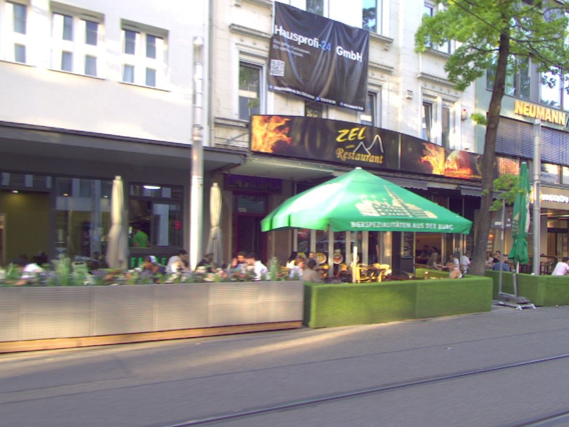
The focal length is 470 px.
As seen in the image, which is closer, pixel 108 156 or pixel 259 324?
pixel 259 324

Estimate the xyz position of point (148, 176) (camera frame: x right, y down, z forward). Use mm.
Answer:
(-3728, -967, 13279)

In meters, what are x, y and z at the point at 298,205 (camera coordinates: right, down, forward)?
(0.33, -0.17, 10.98)

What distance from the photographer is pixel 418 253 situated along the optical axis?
68.2ft

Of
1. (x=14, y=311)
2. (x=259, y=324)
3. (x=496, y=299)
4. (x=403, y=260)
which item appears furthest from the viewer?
(x=403, y=260)

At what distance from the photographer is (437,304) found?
10950mm

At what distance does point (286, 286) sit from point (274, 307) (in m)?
0.45

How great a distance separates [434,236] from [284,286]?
13.6 meters

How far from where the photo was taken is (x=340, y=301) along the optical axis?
957 centimetres

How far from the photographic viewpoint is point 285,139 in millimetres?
12729

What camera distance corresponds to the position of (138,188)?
14.8 metres

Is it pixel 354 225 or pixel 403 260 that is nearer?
pixel 354 225

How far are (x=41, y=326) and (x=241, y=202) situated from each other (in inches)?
425

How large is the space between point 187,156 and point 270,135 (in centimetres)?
219

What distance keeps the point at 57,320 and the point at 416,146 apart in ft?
37.7

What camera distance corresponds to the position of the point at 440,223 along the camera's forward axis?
421 inches

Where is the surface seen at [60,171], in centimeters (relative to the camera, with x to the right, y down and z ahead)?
(-565, -102, 1227)

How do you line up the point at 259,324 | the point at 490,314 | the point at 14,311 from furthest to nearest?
the point at 490,314
the point at 259,324
the point at 14,311

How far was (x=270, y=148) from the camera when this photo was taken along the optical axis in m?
12.5

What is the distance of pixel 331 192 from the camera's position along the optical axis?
35.1 ft

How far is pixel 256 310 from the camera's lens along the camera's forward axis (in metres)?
8.76

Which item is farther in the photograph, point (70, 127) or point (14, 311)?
point (70, 127)

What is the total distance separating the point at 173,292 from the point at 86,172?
237 inches
